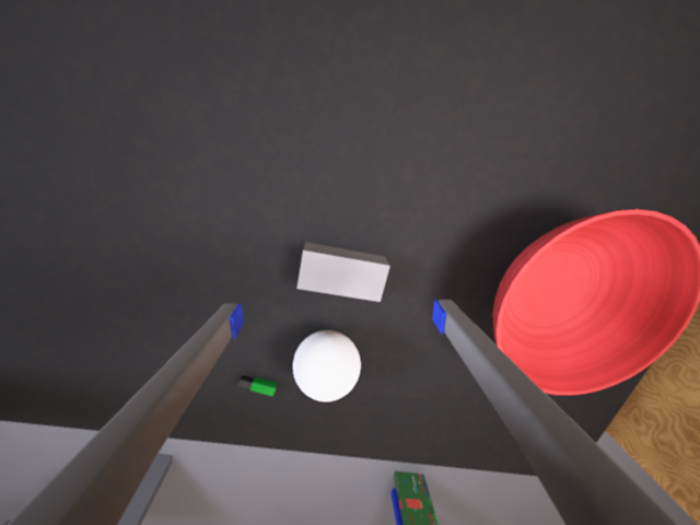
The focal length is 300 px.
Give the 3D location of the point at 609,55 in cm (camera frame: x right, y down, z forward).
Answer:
(18.4, -14.6, 20.9)

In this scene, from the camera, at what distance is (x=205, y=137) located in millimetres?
210

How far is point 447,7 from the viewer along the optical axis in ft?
0.632

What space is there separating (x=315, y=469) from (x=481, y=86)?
6.579ft

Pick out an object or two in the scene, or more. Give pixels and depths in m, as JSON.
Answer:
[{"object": "plug", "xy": [258, 385], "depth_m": 0.278}, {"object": "bowl", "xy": [597, 300], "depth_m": 0.271}, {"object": "ball", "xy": [326, 365], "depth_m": 0.225}, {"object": "block", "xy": [342, 272], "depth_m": 0.230}]

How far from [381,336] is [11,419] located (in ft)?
1.200

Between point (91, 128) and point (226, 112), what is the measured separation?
0.094 meters

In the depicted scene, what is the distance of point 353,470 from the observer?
1.720 meters

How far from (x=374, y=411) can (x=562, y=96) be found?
0.322 metres

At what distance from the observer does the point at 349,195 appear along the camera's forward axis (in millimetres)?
231

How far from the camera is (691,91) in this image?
0.724ft

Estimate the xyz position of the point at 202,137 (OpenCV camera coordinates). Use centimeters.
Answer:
(-10.5, -8.9, 21.0)

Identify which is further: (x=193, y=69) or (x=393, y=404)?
(x=393, y=404)

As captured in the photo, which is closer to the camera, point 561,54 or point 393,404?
point 561,54

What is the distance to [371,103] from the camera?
21.0 cm

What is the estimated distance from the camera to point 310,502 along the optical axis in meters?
1.794

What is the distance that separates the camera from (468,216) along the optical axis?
243 millimetres
